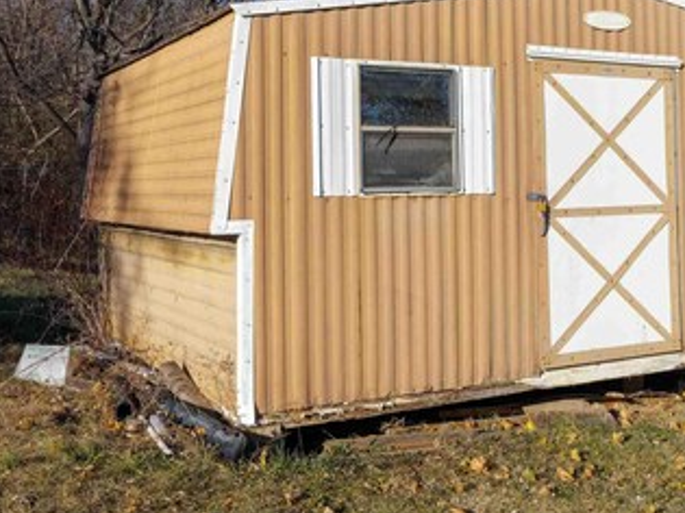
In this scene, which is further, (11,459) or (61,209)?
(61,209)

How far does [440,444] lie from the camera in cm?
670

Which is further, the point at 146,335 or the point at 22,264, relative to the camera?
the point at 22,264

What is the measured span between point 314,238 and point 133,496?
177 cm

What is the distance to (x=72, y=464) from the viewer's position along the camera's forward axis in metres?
6.20

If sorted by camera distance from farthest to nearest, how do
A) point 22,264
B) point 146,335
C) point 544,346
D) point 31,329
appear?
point 22,264, point 31,329, point 146,335, point 544,346

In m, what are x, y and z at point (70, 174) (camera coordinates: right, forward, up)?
(-4.57, 17.32, 1.42)

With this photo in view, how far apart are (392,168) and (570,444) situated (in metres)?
2.27

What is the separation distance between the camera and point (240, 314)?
5.92m

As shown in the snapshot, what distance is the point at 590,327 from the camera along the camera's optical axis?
7126 mm

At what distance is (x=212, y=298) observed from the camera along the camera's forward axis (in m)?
6.65

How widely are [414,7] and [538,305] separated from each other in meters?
2.27

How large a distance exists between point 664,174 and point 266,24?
340 cm

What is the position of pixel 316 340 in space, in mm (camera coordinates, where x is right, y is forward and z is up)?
(-149, 6143, -510)

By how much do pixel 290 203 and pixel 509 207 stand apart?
1.64 metres

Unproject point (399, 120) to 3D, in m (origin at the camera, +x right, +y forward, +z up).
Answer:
(0.37, 6.38, 0.90)

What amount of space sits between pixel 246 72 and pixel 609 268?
122 inches

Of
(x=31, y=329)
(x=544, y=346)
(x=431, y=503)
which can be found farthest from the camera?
(x=31, y=329)

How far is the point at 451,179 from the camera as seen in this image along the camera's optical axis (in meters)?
6.57

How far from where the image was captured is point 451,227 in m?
6.54

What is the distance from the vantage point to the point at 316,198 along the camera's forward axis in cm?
611

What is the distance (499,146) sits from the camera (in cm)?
669
